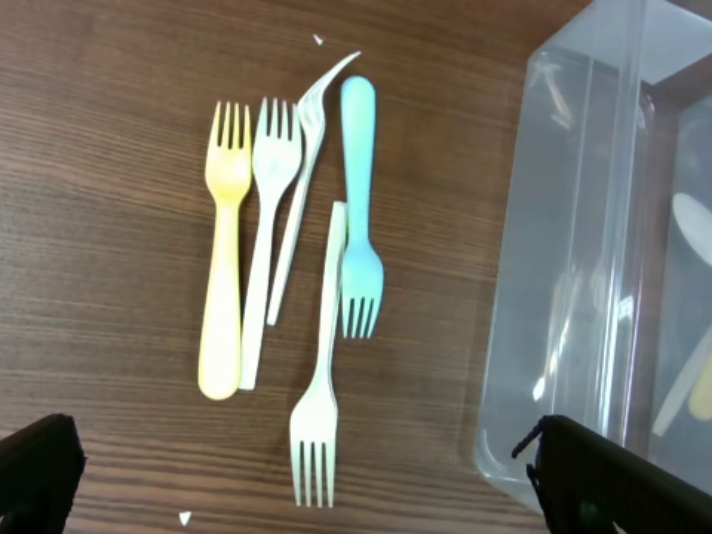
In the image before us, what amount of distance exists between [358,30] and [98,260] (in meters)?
0.211

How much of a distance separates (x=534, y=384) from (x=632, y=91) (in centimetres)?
17.6

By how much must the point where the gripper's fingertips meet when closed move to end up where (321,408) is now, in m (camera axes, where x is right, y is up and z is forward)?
(-0.010, -0.044, 0.168)

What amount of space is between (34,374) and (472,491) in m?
0.253

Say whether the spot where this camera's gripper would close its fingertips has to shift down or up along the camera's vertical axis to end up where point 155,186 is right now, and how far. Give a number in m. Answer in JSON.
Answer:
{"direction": "up", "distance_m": 0.078}

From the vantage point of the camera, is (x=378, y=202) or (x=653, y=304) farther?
(x=653, y=304)

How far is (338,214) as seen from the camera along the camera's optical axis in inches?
11.21

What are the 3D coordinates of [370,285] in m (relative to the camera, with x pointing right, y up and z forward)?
(0.007, -0.011, 0.277)

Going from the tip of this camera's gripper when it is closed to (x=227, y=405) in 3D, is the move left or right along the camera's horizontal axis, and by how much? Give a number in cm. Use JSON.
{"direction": "left", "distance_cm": 5.9}

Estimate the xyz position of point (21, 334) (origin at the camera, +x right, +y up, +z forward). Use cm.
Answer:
(-16.5, -3.3, 22.1)

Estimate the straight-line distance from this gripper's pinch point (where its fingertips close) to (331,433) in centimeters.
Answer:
17.9

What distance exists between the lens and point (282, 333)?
267 mm

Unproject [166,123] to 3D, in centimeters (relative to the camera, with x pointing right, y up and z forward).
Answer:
(-10.5, 8.0, 25.8)

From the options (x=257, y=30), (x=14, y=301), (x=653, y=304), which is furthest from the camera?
(x=653, y=304)

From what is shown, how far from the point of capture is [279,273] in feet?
0.876

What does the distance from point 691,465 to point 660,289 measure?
0.402 ft

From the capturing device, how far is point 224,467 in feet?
0.811

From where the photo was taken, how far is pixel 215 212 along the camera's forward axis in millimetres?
262

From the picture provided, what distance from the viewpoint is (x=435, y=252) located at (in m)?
0.306

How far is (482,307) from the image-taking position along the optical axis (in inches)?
12.34

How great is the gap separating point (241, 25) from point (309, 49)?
43 mm

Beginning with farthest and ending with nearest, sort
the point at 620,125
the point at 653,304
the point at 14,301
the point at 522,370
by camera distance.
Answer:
the point at 653,304
the point at 522,370
the point at 620,125
the point at 14,301

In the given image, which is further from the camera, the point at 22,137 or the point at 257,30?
the point at 257,30

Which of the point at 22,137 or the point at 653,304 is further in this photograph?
the point at 653,304

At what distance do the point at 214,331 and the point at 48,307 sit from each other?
0.273ft

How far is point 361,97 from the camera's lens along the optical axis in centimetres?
29.4

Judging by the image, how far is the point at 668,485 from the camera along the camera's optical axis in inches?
2.72
